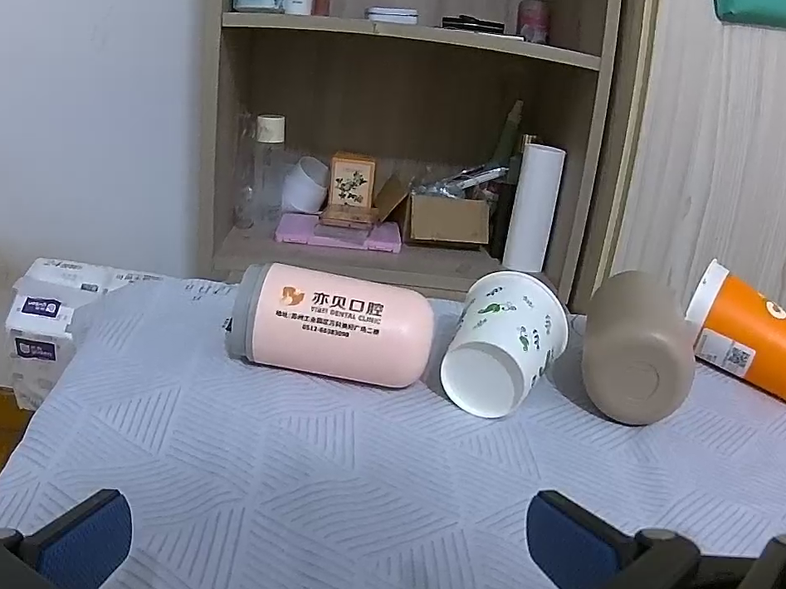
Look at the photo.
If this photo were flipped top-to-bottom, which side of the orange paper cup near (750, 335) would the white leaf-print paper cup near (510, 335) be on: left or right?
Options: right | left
left
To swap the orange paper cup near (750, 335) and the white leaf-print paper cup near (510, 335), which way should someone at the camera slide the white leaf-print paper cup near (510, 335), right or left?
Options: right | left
right
